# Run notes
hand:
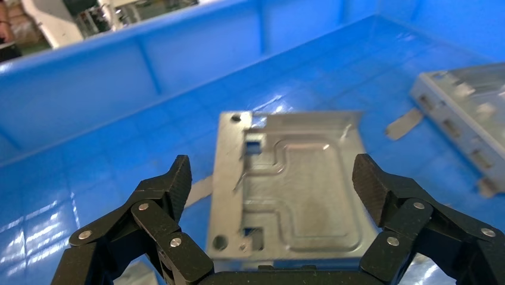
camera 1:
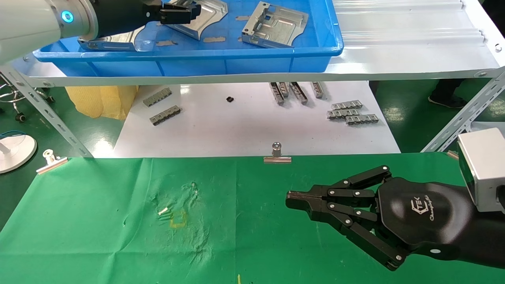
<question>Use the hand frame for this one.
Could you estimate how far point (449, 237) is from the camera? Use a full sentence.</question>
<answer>The distance between the lens and point (449, 237) is 94 millimetres.</answer>
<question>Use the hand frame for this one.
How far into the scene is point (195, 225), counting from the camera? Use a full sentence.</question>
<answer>The depth of point (195, 225) is 272 millimetres.</answer>
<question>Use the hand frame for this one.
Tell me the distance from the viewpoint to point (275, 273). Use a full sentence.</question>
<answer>By my estimate, point (275, 273) is 72 millimetres from the camera.</answer>
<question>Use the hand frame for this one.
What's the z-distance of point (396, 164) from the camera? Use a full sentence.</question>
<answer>Point (396, 164) has a depth from the camera of 310 millimetres.</answer>
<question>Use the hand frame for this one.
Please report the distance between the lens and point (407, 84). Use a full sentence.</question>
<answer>Point (407, 84) sits 405 millimetres from the camera.</answer>
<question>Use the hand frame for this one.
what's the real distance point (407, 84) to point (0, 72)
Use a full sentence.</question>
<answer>The 3D distance between point (407, 84) and point (0, 72) comes to 531 millimetres.</answer>
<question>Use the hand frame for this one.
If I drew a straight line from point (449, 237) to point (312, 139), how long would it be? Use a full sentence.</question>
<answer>The distance from point (449, 237) to point (312, 139) is 227 millimetres.</answer>
